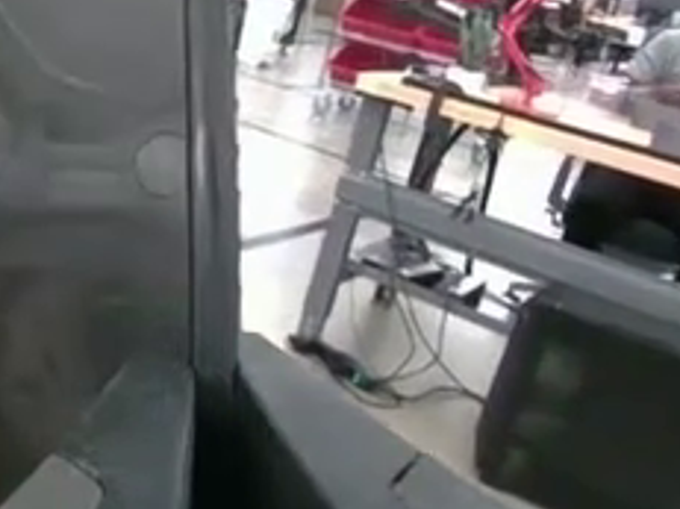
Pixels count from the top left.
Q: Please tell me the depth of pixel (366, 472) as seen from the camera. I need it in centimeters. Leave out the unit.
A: 7
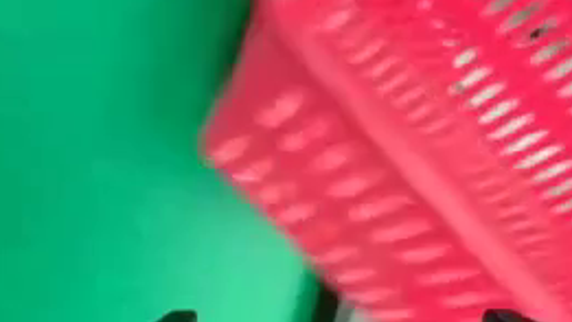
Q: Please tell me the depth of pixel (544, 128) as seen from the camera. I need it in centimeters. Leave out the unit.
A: 23
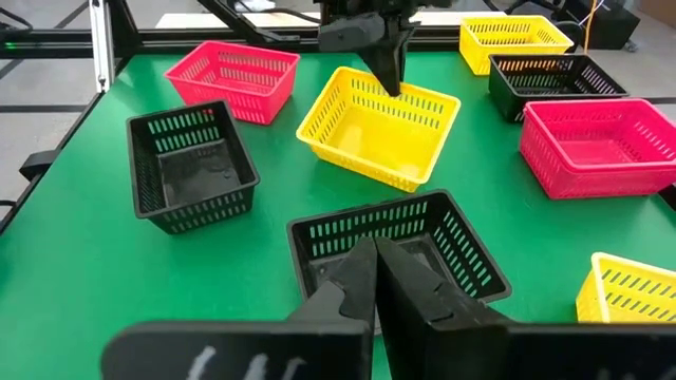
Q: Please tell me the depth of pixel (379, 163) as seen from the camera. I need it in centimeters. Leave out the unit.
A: 41
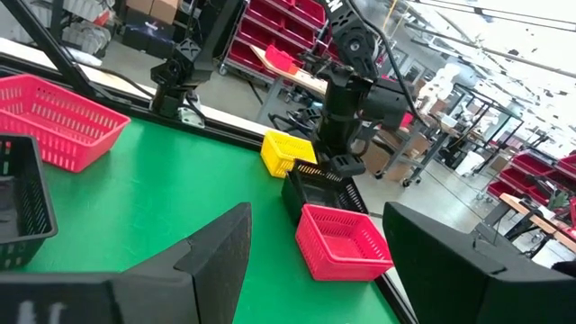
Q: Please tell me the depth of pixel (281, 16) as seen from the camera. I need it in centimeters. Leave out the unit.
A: 359
